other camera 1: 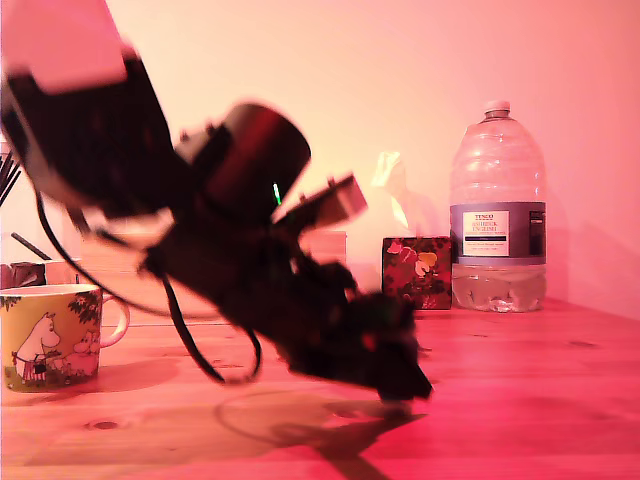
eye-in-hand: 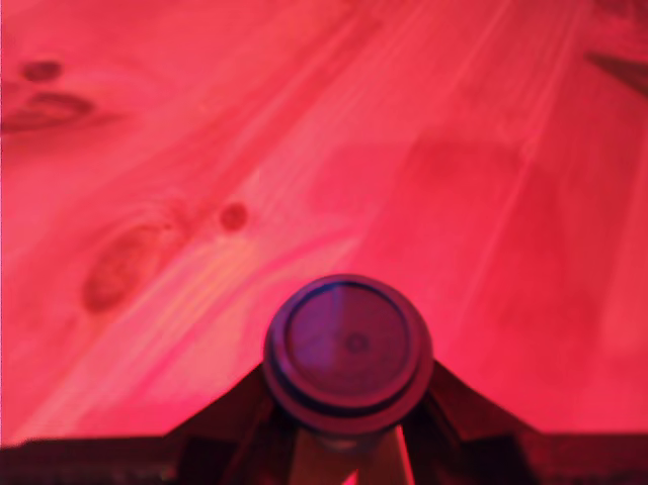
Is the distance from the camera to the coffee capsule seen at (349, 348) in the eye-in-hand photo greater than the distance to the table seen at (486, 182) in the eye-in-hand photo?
No.
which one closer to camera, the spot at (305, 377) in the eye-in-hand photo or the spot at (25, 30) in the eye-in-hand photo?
The spot at (305, 377) in the eye-in-hand photo.
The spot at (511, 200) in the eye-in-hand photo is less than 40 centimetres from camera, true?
Yes.
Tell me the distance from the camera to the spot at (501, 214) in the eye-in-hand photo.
18.3 centimetres.
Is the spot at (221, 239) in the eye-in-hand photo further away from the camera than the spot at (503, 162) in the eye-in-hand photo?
No.
